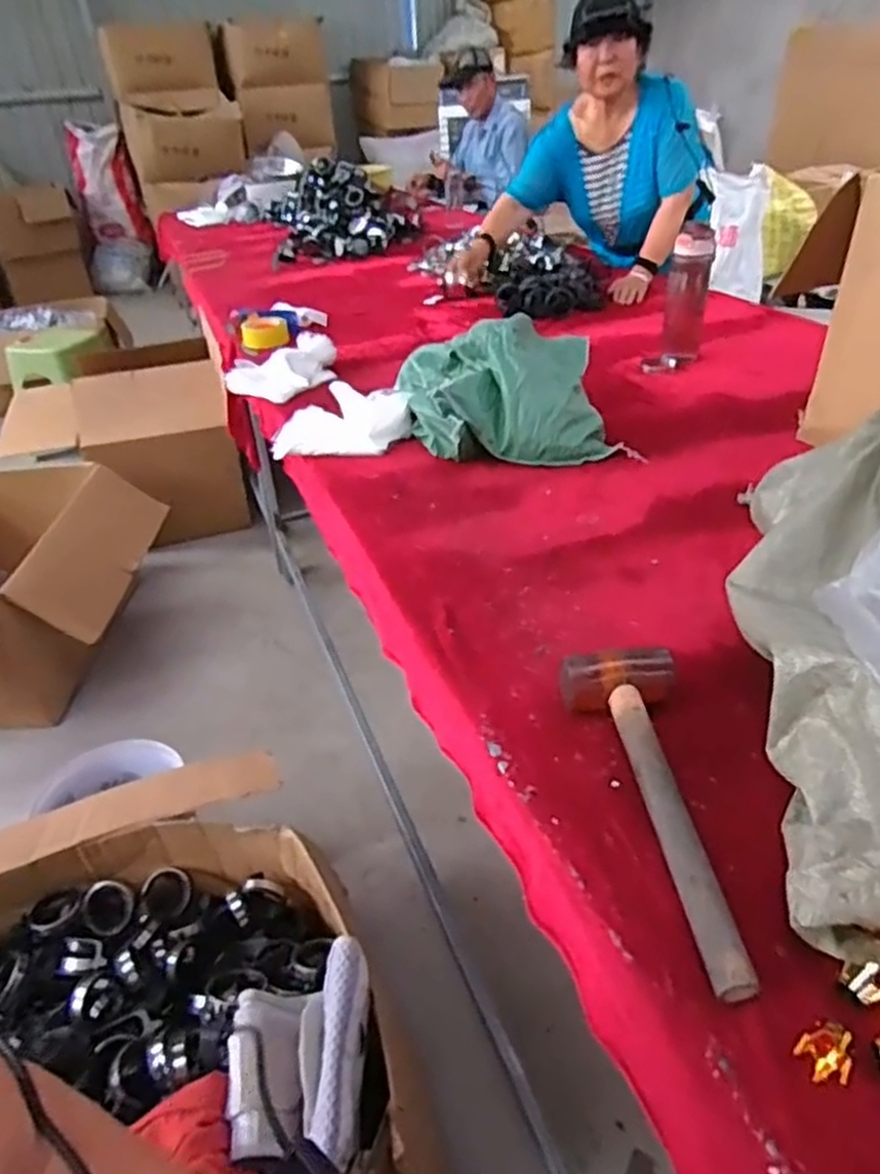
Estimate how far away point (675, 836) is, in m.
0.571
